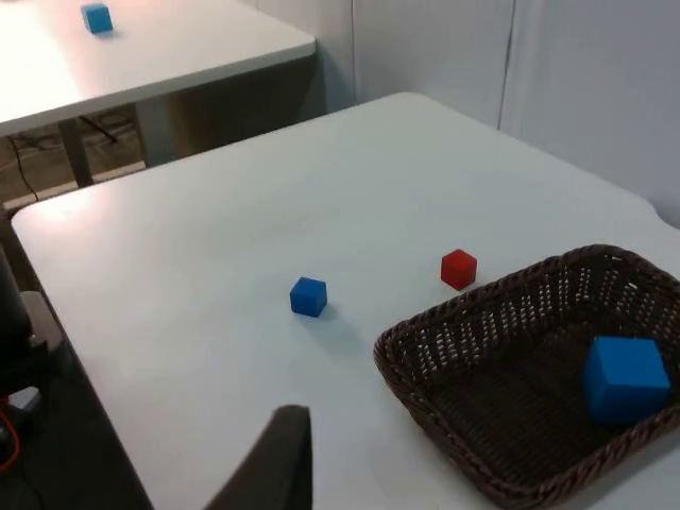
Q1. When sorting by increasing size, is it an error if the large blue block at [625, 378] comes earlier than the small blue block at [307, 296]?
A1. yes

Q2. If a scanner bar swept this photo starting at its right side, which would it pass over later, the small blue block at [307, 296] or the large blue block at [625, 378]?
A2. the small blue block

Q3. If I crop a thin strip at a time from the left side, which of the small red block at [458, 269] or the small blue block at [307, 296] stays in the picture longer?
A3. the small red block

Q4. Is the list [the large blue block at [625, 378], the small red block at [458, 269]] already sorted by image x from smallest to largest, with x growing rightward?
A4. no

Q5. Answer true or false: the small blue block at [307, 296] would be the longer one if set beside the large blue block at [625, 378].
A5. false

